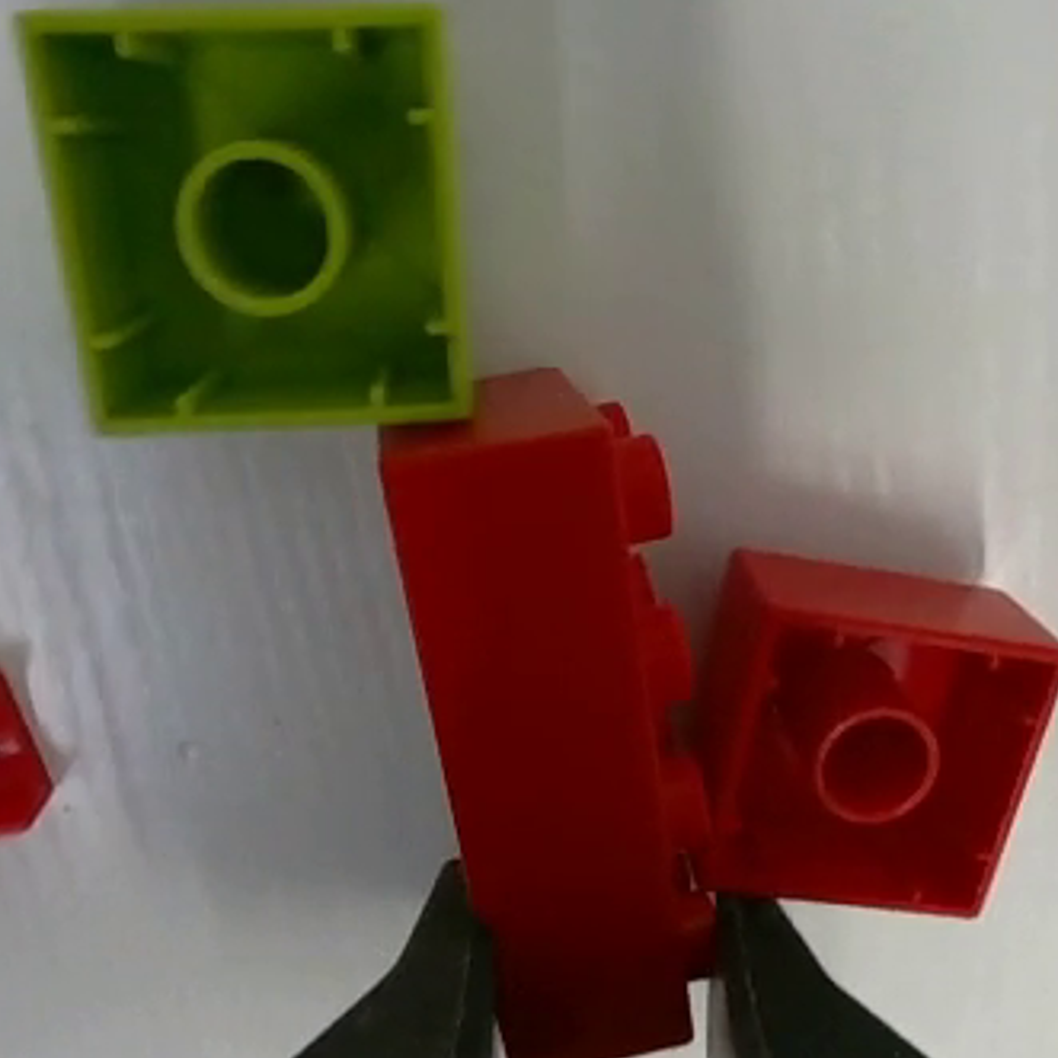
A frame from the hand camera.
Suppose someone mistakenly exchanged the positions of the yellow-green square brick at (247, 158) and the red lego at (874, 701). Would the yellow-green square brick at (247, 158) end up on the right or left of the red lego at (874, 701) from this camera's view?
right
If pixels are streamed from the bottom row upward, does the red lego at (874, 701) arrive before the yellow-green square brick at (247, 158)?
yes
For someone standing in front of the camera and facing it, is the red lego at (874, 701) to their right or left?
left
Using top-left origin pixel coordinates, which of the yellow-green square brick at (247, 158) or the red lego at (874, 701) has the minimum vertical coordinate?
the yellow-green square brick
